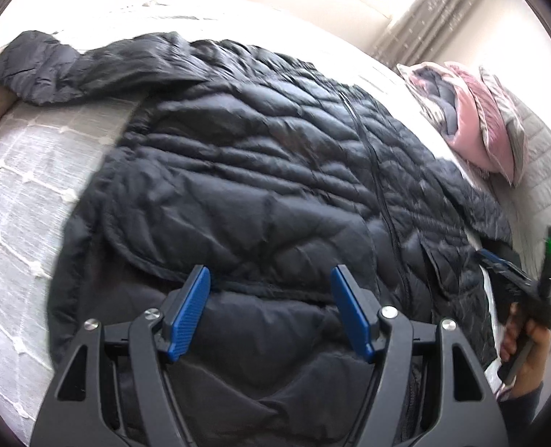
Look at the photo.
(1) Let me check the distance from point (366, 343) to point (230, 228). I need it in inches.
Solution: Approximately 4.0 in.
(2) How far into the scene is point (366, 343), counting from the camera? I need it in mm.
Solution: Approximately 66 mm.
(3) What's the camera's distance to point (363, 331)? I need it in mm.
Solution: Approximately 70 mm.
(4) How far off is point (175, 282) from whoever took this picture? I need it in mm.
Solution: Approximately 118 mm.
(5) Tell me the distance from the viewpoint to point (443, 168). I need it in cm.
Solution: Approximately 40.9 cm.
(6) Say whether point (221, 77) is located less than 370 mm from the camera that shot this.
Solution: Yes.
